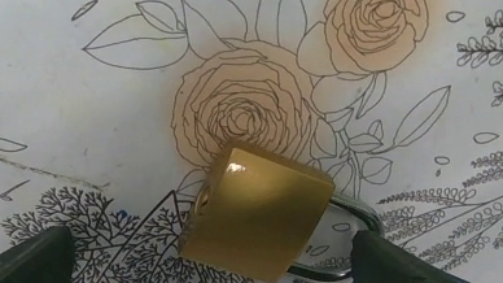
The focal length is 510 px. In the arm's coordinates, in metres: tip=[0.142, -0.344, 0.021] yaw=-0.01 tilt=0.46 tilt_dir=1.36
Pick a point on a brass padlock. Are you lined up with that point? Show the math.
Brass padlock: at (261, 203)
Spot straight below the gripper: (210, 240)
Gap right in the picture: about 0.014 m
Gap up in the picture: about 0.015 m
Picture right, in the arm's axes = (cos(yaw), sin(yaw)) = (cos(-0.01), sin(-0.01)) = (1.000, -0.010)
Picture up, in the arm's axes = (-sin(yaw), cos(yaw)) = (0.010, 1.000)
Move = gap right * picture right + gap up * picture up = 0.014 * (1.000, -0.010) + 0.015 * (0.010, 1.000) = (0.014, 0.015) m
Target = tip + move = (0.142, -0.344) + (0.014, 0.015) = (0.156, -0.329) m
Length of the move = sqrt(0.014^2 + 0.015^2) = 0.021 m
Lined up (within 0.02 m)? 0.021 >= 0.02, so no
